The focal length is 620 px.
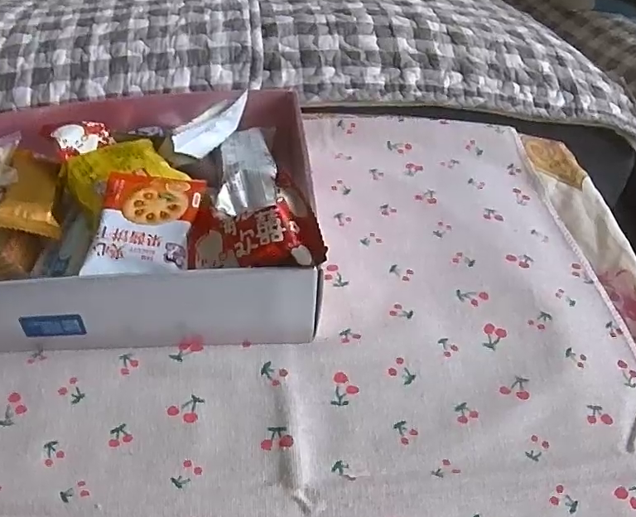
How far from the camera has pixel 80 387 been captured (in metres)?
0.263

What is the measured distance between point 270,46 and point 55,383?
30.8 centimetres

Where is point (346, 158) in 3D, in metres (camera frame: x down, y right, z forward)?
(-0.070, 0.020, 0.427)

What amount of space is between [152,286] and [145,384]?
0.045 metres

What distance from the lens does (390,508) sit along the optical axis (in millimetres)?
224

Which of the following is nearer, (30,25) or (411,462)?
(411,462)

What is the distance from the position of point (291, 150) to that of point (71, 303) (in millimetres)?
181

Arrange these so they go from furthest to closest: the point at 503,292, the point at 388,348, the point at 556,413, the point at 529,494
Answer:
the point at 503,292, the point at 388,348, the point at 556,413, the point at 529,494

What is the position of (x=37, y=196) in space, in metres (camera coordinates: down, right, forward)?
(-0.040, -0.153, 0.320)

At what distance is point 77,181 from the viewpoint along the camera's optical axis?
0.322 meters

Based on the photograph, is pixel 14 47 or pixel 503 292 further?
pixel 14 47

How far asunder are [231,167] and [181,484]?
0.554 ft

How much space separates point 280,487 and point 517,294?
173mm

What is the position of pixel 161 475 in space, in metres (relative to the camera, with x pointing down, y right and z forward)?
(0.086, -0.062, 0.230)

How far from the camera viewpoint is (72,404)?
255 millimetres

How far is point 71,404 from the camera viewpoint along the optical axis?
10.04 inches

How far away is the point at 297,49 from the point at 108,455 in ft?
1.116

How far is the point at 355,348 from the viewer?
0.289m

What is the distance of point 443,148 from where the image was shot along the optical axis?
0.442m

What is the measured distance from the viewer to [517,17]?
22.31 inches

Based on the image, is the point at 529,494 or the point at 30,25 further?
the point at 30,25

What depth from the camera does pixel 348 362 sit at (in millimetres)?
282

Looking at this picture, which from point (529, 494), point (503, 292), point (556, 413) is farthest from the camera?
point (503, 292)
